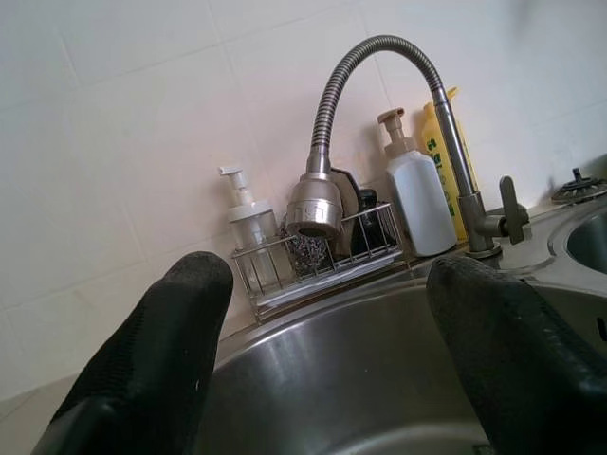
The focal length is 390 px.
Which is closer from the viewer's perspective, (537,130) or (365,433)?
(365,433)

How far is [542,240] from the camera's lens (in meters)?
0.430

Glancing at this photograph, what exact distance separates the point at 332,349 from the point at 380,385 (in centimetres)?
6.7

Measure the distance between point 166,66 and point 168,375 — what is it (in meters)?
0.521

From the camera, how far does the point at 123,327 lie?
0.066m

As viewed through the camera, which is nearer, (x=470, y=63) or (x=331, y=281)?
(x=331, y=281)

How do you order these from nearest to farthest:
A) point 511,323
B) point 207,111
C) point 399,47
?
point 511,323 < point 399,47 < point 207,111

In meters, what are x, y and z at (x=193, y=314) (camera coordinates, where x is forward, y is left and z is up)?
(0.073, 0.022, -0.017)

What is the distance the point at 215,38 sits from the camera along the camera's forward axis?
19.92 inches

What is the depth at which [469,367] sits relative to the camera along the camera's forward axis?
0.083 m

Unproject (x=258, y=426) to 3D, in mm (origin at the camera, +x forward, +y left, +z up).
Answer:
(377, 47, -195)

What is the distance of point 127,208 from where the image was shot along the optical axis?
1.643 feet

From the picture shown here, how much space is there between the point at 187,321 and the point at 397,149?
45.5 centimetres

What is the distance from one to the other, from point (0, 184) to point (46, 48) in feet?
0.591

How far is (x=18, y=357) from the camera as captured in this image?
494mm

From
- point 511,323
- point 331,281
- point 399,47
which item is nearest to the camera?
point 511,323

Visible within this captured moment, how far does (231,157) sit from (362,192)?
0.584ft

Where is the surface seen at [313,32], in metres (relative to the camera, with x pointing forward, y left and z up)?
(0.519, -0.009, 0.262)

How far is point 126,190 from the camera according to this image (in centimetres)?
50.0

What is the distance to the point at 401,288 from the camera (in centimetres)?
42.3

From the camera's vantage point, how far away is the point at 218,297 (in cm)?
9.3

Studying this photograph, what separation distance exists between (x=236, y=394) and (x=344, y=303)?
0.485 ft

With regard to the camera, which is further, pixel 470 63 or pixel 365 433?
pixel 470 63
